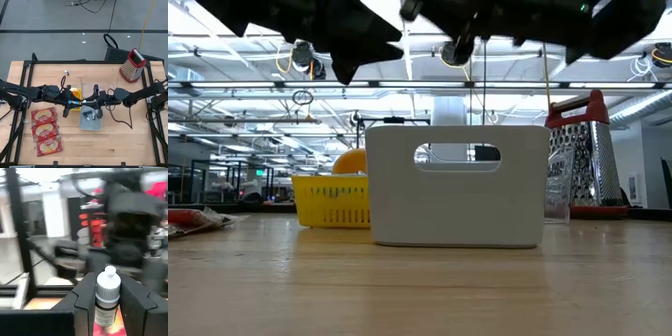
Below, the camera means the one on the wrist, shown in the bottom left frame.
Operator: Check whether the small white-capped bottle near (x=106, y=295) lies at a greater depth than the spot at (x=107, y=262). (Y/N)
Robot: N.
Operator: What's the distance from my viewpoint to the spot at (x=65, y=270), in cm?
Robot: Approx. 20.5 cm.
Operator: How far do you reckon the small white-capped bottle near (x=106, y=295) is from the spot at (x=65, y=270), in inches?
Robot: Approx. 4.8 in.
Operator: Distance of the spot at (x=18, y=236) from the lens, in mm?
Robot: Approx. 532 mm.
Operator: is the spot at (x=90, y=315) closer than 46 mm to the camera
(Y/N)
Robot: N.
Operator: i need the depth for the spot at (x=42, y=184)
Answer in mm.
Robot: Approx. 4620 mm.
